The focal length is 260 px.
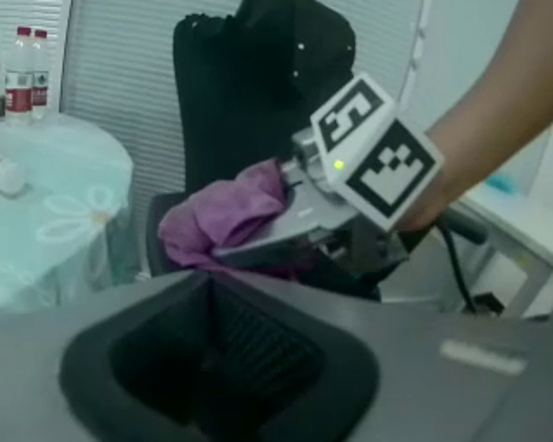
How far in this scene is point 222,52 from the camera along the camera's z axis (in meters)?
0.462

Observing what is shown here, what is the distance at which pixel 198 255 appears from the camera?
231mm

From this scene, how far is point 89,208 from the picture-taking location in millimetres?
283

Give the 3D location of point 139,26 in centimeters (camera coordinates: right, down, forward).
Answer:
(-37.2, -55.1, 53.7)

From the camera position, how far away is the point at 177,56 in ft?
1.479

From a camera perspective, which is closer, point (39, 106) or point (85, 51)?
point (39, 106)

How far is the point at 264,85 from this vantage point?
54.5 cm

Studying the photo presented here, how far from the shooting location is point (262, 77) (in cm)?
52.8

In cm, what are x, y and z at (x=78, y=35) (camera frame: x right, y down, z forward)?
(-57.1, -53.7, 49.2)

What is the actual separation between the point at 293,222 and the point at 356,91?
0.114 metres

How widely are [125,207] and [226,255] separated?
0.199 meters

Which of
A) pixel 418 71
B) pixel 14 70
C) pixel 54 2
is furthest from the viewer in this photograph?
pixel 418 71

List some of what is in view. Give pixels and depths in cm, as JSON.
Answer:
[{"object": "cloth", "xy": [222, 219], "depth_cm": 21.6}]

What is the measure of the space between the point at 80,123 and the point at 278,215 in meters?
0.609

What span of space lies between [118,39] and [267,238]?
29.95 inches

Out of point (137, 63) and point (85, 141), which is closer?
point (85, 141)

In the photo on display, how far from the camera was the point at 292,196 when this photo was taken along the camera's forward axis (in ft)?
0.774

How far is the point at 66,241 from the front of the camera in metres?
0.227
